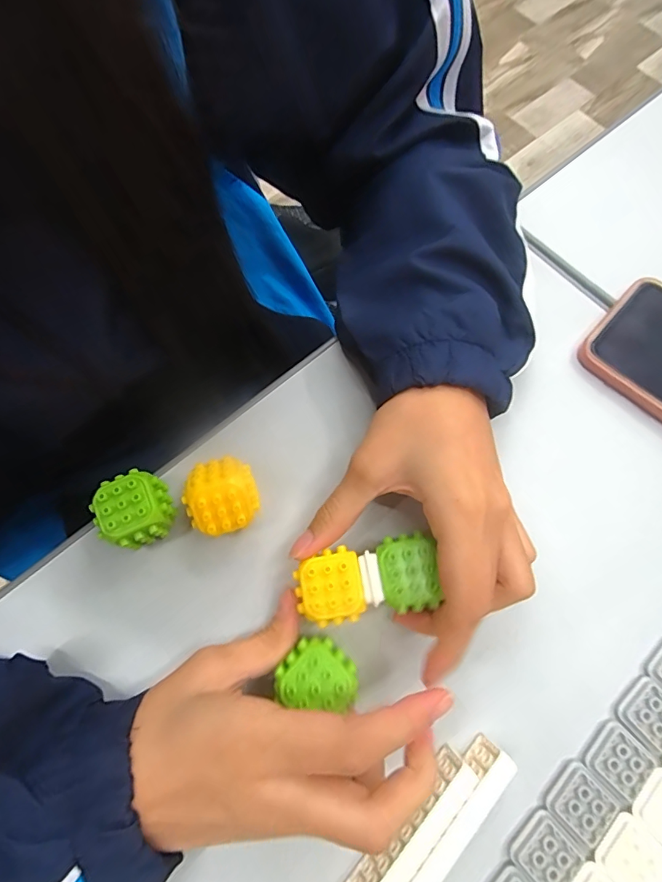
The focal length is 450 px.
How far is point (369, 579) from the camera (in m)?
0.224
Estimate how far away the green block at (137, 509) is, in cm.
25.0
